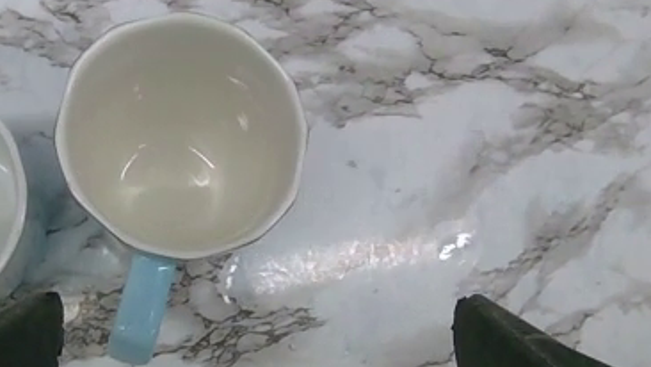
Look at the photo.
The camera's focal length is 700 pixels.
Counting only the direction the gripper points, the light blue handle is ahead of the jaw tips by 39 mm.
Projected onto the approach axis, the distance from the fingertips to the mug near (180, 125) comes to 123 mm.
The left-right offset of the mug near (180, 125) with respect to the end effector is 35 mm left.
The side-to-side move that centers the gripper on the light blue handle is 43 mm left.
